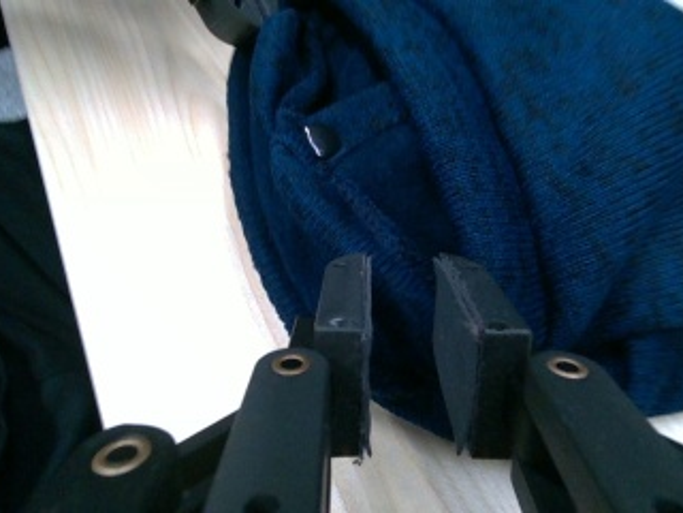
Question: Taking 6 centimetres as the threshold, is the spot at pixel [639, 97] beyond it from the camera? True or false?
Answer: true

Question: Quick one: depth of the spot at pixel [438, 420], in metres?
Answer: 0.102 metres.

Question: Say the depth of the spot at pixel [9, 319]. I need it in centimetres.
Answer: 23.6 centimetres, roughly.

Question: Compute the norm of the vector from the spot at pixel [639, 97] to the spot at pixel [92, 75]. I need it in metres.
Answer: approx 0.223 metres

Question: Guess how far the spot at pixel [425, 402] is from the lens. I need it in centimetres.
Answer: I'd estimate 10.1 centimetres.

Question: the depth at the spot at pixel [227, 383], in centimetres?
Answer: It's roughly 13.9 centimetres from the lens.

